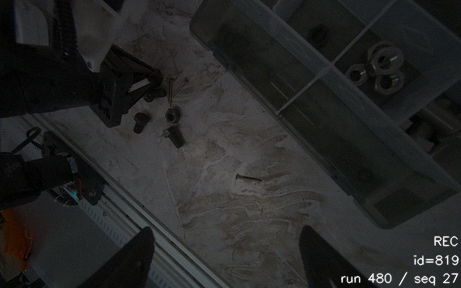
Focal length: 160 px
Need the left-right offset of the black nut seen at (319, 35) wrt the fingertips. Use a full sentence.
Lining my fingers up with the black nut seen at (319, 35) takes a sideways move of 109 millimetres right.
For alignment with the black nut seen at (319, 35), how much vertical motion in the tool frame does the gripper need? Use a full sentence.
In the tool frame, the up-or-down offset from the tool line to the black nut seen at (319, 35) is 108 millimetres up.
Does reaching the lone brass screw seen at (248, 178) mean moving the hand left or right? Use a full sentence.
Relative to my fingers, the lone brass screw seen at (248, 178) is on my right.
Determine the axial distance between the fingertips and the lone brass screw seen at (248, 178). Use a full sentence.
The approach depth from the fingertips to the lone brass screw seen at (248, 178) is about 135 millimetres.
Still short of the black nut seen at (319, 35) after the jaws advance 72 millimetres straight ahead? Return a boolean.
True
